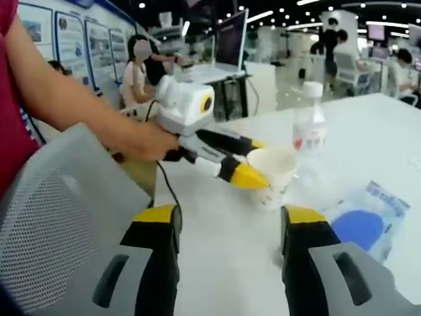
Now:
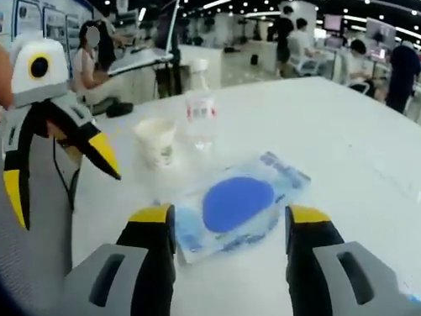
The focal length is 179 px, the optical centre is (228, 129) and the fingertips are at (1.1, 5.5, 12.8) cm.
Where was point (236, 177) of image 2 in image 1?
[351, 211]
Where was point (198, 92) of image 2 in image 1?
[305, 120]
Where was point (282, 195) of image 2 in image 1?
[390, 225]
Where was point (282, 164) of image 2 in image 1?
[386, 194]
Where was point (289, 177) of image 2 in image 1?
[394, 206]
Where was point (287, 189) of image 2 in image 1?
[393, 218]
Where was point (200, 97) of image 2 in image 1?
[313, 126]
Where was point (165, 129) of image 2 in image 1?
[289, 163]
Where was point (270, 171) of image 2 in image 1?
[377, 202]
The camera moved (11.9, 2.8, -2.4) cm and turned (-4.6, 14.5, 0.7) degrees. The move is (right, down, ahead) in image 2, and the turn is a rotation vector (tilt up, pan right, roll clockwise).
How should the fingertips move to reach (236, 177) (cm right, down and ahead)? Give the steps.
Match in image 1: (351, 211)
Lens distortion: too large to triangulate
Depth by eye: about 28.1 cm
Right of the camera: about 1.3 cm
Down from the camera: about 7.9 cm
From the fingertips = (right, down, depth) - fingertips = (1.3, 7.9, 28.1) - (1.1, 5.5, 12.8) = (0.2, 2.4, 15.3) cm
Would the fingertips close on that exact spot? no
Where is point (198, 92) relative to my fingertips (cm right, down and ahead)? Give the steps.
Match in image 1: (305, 120)
Lens distortion: too large to triangulate
Depth by eye: about 30.7 cm
Right of the camera = (x - centre x) * depth / focal length = (198 - 228) * 30.7 / 179 = -5.1 cm
Down from the camera = (y - centre y) * depth / focal length = (92 - 129) * 30.7 / 179 = -6.3 cm
From the fingertips = (right, down, depth) - fingertips = (-5.1, -6.3, 30.7) - (1.1, 5.5, 12.8) = (-6.2, -11.8, 17.9) cm
Would the fingertips close on that exact spot? no
